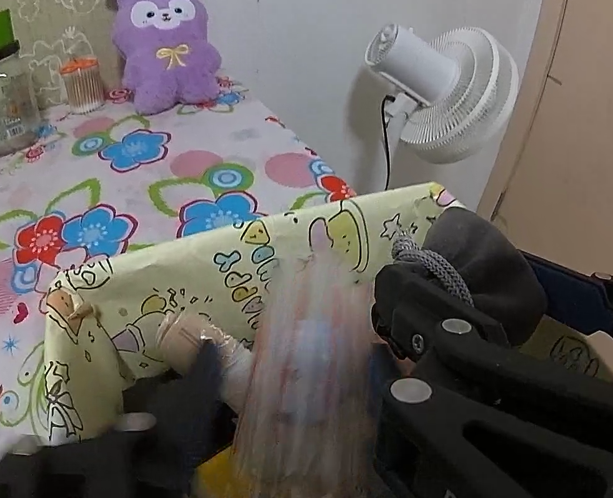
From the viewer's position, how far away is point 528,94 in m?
0.936

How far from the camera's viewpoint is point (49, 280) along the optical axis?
0.807 ft

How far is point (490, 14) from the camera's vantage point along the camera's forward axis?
2.540 feet

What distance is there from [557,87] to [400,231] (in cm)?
101.0

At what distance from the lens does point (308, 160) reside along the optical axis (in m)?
0.385

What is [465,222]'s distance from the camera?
0.449 ft

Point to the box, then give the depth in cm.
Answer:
(137, 288), 14.2 cm

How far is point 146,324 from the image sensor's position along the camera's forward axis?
154 mm

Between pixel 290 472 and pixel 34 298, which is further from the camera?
pixel 34 298

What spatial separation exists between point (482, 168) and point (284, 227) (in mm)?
1215

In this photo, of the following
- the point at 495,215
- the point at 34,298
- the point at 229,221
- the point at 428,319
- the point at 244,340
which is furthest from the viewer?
the point at 495,215

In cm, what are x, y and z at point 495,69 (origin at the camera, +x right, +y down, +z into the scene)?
(31.5, -29.6, 53.2)

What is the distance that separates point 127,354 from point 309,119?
690 mm

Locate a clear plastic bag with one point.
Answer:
(312,395)

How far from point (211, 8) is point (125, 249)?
461mm

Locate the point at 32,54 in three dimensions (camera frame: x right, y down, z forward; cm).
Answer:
(-41.1, -29.7, 41.6)

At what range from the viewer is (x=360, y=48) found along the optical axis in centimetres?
70.4

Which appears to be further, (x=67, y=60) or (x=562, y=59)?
(x=562, y=59)

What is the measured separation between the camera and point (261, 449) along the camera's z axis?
0.100 meters
